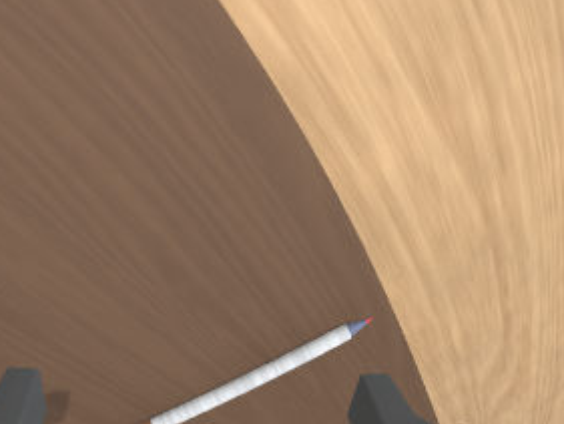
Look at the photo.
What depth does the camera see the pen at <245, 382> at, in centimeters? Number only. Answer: 20.5
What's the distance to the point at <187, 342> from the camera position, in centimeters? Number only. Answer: 18.5
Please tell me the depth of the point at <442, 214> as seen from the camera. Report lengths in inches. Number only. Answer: 8.2
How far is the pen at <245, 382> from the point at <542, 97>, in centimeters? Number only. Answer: 18.5
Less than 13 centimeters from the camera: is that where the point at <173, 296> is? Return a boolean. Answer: false
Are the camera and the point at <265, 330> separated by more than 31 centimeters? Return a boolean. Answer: false
